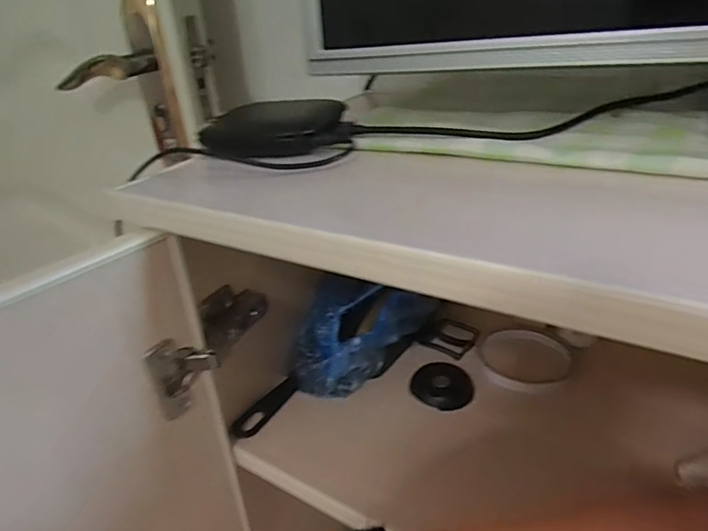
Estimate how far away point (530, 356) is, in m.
0.465
